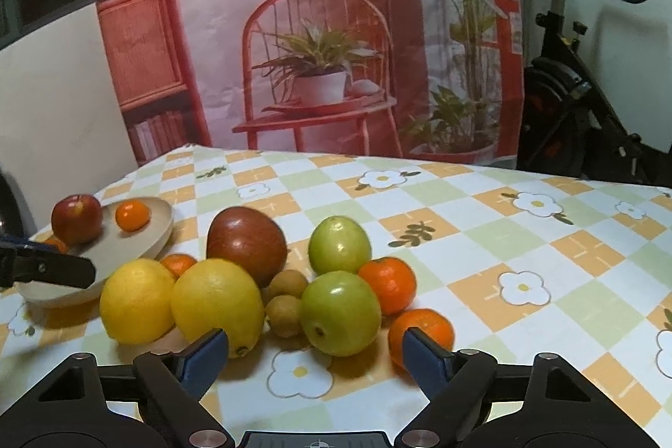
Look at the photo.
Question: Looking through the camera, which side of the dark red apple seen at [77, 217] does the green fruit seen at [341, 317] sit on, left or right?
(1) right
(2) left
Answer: 1

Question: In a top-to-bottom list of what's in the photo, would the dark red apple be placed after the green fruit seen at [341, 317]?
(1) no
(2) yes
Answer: 1

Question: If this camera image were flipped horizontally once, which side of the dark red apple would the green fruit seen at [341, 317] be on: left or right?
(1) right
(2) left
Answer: 2

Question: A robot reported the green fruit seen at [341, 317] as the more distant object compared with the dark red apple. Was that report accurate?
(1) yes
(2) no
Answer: 2

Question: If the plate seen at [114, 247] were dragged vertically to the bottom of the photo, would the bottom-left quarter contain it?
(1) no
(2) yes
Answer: 2

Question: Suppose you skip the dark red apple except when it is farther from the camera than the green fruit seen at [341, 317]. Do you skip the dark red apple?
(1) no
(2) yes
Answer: 1

